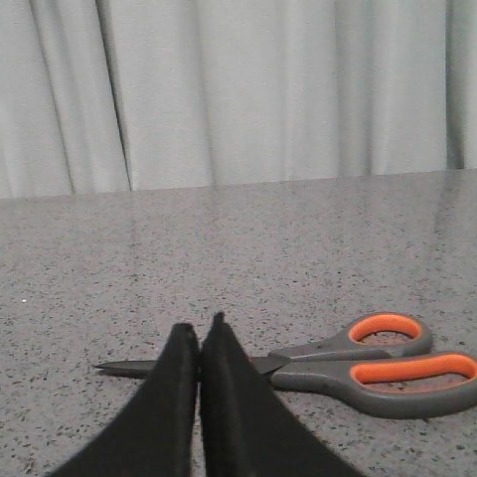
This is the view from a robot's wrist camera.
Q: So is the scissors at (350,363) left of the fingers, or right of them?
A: right
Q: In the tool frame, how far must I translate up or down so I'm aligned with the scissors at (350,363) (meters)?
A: down by 0.087
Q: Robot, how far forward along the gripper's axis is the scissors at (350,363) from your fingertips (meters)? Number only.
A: 0.114
